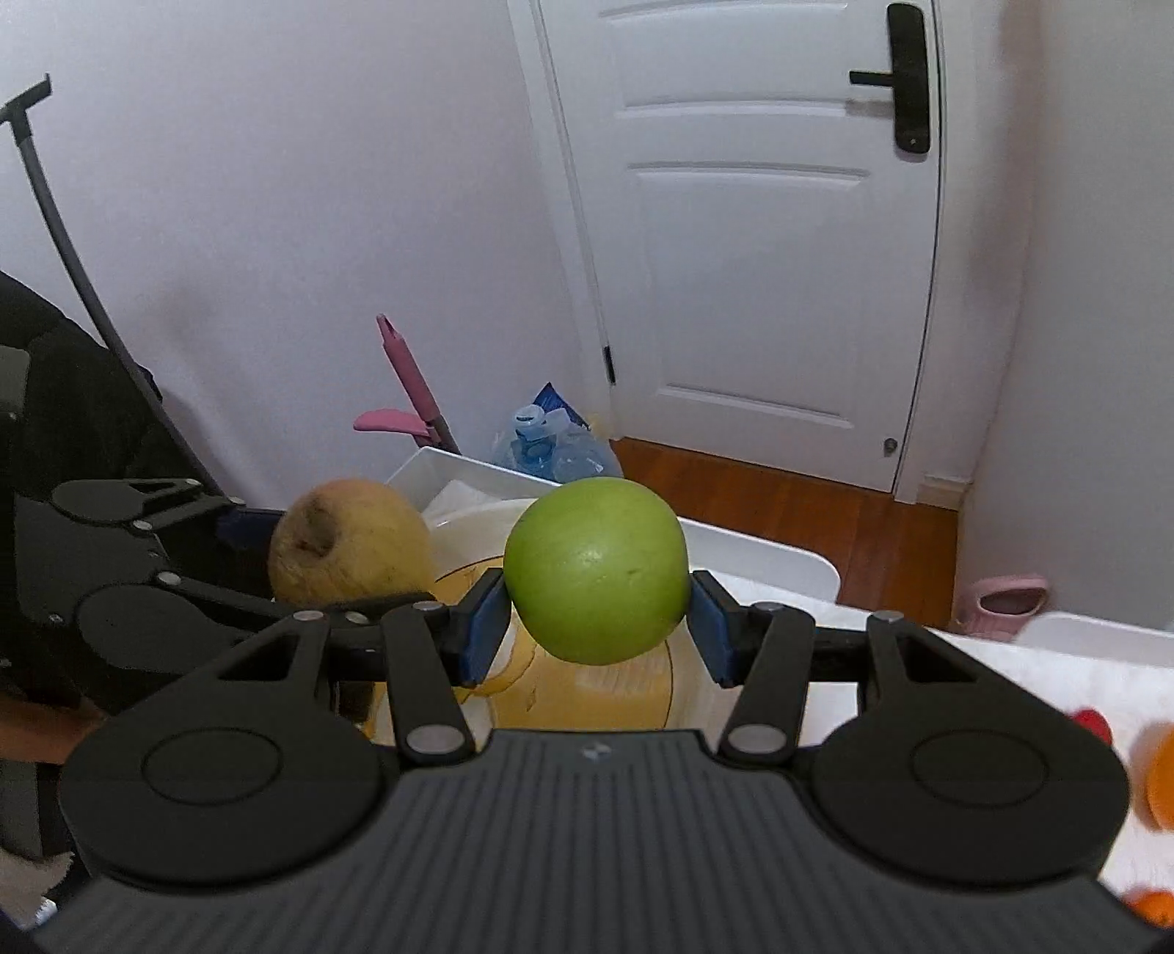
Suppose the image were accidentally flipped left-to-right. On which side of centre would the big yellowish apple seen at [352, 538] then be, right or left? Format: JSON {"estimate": "right"}
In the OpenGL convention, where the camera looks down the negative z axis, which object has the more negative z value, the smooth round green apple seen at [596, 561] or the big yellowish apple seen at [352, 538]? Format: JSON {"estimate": "the big yellowish apple"}
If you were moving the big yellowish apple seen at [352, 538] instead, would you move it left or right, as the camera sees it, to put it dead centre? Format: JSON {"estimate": "right"}
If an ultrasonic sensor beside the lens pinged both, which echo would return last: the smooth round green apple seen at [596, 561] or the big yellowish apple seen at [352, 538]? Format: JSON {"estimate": "the big yellowish apple"}
